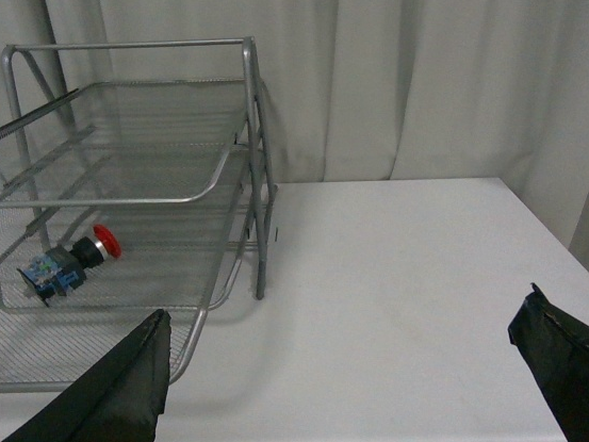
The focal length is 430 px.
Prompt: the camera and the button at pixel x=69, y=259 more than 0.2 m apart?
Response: Yes

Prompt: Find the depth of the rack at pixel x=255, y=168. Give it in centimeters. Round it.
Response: 50 cm

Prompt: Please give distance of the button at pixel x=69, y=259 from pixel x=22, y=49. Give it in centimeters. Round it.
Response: 29 cm

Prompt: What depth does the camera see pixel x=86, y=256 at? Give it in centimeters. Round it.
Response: 39 cm

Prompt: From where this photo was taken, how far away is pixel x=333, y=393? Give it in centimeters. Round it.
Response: 38 cm

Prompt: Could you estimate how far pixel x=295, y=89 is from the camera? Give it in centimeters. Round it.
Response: 63 cm

